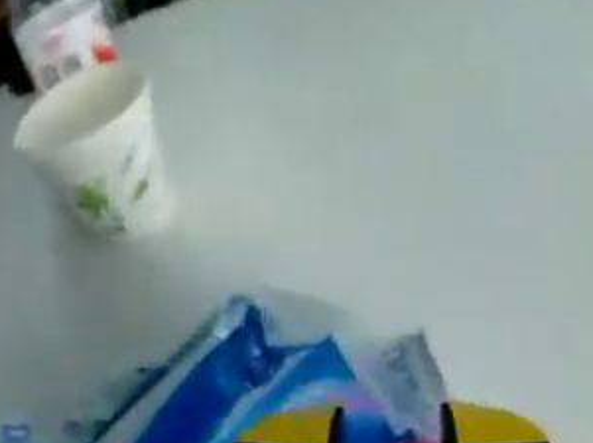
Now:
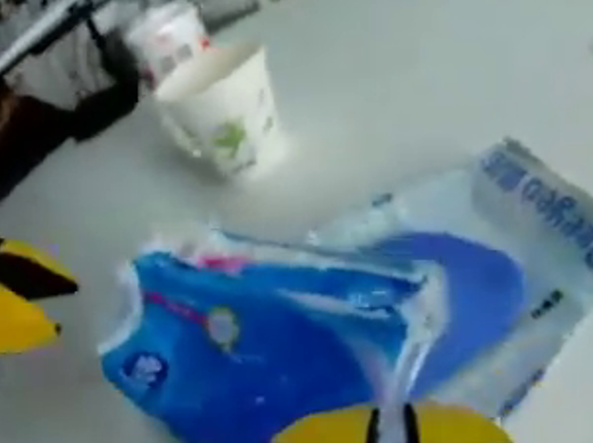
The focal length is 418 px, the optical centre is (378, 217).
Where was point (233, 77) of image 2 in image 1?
[87, 138]
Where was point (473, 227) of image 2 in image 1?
hidden
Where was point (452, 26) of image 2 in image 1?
[446, 75]
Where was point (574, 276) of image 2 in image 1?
out of view
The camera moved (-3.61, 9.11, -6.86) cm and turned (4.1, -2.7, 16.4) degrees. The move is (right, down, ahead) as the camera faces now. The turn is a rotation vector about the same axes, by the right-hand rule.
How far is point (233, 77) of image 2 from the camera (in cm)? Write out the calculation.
In image 1: (87, 138)
Lens distortion: too large to triangulate
Depth by eye ≈ 21.7 cm
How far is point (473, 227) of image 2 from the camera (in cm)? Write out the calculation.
In image 1: hidden, so can't triangulate
Depth by eye ≈ 20.6 cm
